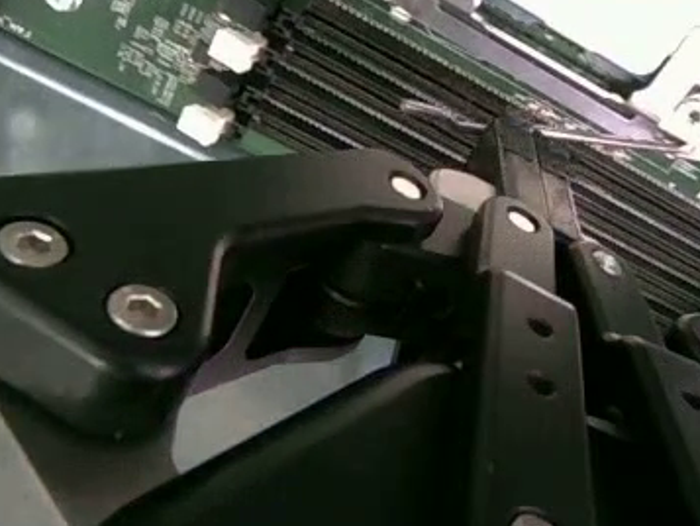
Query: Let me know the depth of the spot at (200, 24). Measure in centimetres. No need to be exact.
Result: 18 cm.
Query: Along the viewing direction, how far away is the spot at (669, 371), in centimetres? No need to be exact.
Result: 9 cm.
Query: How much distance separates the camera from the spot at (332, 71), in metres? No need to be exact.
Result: 0.18 m.
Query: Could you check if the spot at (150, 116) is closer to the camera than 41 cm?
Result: Yes.
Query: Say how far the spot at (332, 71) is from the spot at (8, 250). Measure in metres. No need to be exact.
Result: 0.11 m.
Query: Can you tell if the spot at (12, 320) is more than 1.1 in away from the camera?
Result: Yes.
